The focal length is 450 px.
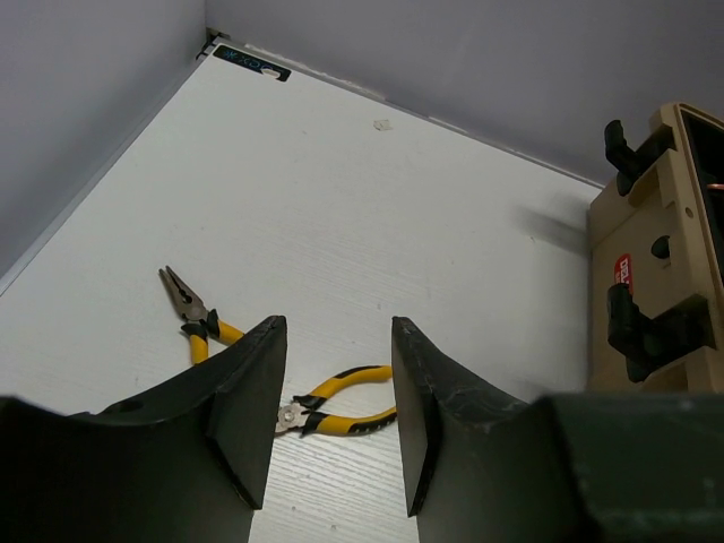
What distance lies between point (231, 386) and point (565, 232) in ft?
2.063

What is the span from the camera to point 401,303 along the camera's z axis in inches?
18.92

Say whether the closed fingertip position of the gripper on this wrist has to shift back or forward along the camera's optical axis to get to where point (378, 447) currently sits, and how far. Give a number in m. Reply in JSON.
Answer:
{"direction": "forward", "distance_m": 0.240}

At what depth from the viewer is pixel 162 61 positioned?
590mm

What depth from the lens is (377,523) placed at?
355 mm

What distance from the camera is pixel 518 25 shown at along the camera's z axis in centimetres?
59.0

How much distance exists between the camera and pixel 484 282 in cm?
53.0

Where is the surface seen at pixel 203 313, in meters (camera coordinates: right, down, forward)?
(-0.137, 0.035, 0.406)

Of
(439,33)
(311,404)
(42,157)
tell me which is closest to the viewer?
(311,404)

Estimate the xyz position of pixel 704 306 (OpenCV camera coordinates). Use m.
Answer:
(0.279, 0.024, 0.349)

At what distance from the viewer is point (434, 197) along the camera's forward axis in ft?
1.934

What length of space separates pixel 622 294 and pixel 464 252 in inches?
8.36

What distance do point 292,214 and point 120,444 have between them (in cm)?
47.2

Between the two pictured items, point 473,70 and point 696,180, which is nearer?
point 696,180

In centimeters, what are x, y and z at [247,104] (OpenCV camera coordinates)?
(-14.3, -23.1, 59.7)

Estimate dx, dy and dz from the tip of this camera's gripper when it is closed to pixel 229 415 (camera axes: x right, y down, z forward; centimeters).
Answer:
(-1.7, 0.9, -6.8)

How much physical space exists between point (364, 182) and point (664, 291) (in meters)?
0.347

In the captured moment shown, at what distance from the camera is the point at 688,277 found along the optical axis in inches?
14.28

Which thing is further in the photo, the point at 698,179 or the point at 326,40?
the point at 326,40

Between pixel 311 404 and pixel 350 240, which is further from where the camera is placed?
pixel 350 240

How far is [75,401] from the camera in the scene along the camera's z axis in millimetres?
348

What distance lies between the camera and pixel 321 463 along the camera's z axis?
370mm

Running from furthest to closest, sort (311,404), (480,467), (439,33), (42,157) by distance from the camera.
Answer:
(439,33)
(42,157)
(311,404)
(480,467)

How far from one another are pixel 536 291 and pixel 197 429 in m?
0.537

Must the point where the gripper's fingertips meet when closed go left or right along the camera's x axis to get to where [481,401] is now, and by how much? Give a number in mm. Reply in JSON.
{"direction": "right", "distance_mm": 28}

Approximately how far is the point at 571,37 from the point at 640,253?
0.315 meters

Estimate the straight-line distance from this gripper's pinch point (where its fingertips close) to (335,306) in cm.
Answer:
30.9
